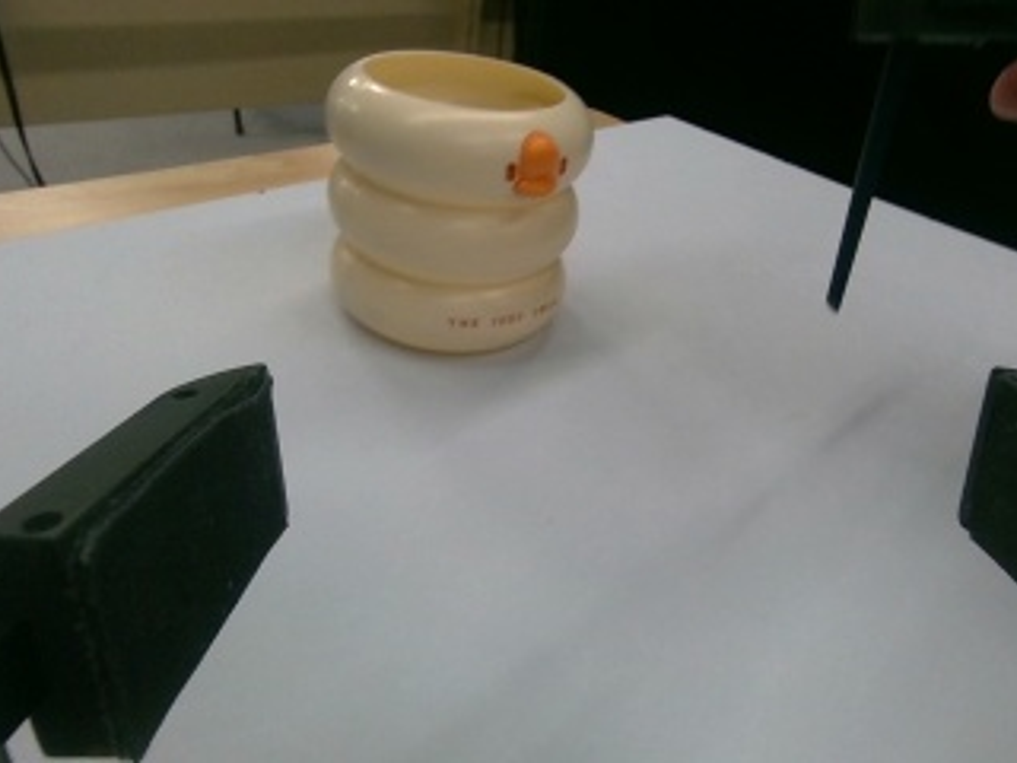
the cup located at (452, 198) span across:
3.8 inches
